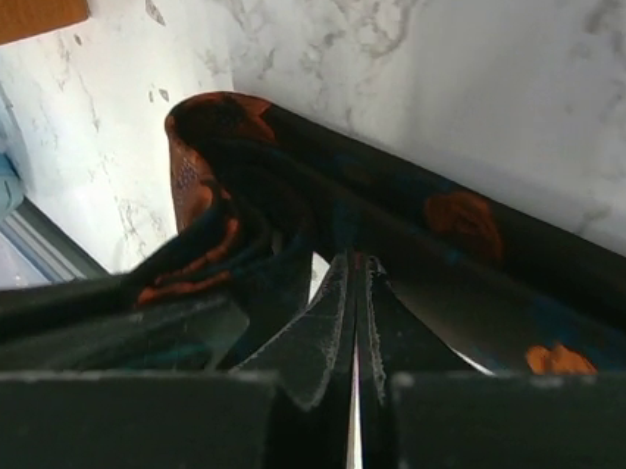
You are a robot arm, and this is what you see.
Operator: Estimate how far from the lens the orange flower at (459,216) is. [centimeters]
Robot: About 13.5 centimeters.
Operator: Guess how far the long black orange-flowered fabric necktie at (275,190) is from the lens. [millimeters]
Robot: 162 millimeters, roughly.
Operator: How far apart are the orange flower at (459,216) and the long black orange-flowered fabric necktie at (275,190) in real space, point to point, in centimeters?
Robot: Around 5.5 centimeters.
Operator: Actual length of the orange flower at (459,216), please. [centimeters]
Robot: I'd guess 2.0 centimeters.
